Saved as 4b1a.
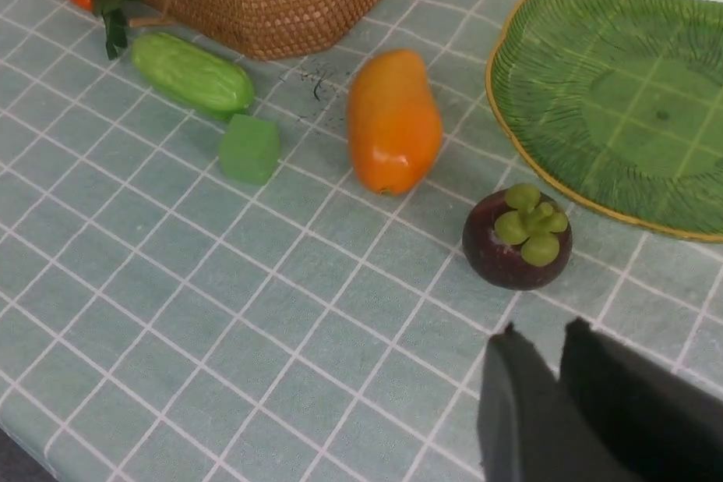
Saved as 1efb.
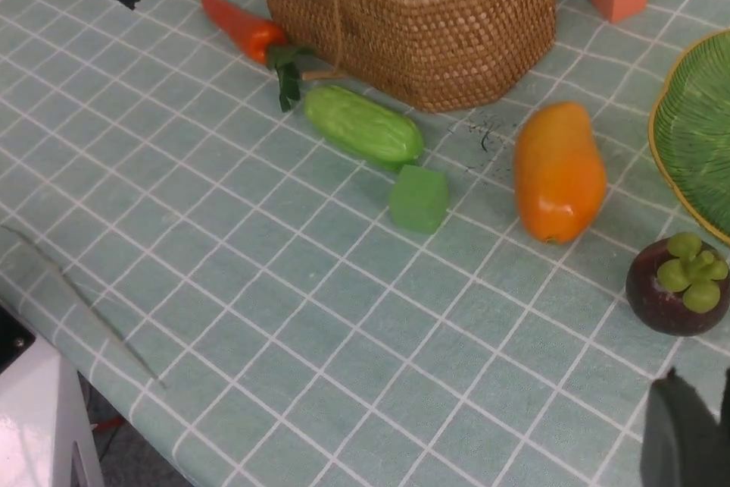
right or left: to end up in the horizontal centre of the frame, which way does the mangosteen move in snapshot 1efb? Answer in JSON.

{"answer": "left"}

